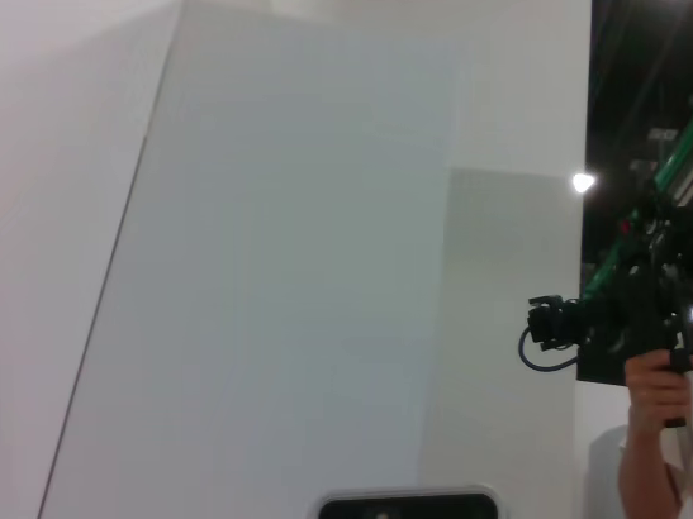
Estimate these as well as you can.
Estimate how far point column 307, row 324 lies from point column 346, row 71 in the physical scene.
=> ~14.7 in
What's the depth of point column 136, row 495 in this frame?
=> ~30.2 in
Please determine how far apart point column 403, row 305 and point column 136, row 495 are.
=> ~13.7 in
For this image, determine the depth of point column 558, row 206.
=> ~84.1 in
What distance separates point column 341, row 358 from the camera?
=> ~33.3 in
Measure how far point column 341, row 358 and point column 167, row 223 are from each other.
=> ~10.2 in
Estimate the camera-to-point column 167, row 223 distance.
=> ~35.6 in
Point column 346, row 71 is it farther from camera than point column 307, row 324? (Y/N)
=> Y
